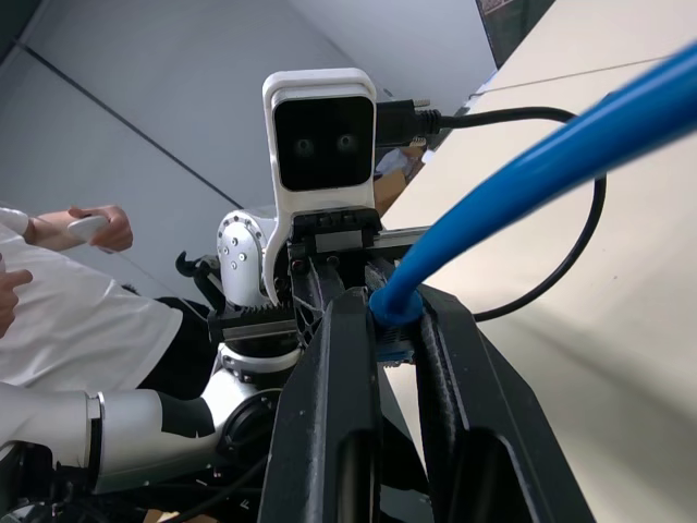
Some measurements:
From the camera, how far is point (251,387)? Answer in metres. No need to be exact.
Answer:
0.32m or so.
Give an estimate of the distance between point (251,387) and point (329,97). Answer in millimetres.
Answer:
Just about 229mm.
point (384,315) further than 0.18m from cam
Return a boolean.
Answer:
False
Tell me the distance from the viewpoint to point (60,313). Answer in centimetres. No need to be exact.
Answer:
I'd say 84cm.
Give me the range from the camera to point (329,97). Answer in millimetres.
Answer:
Close to 155mm.
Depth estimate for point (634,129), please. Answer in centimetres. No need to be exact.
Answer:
Point (634,129) sits about 4cm away.
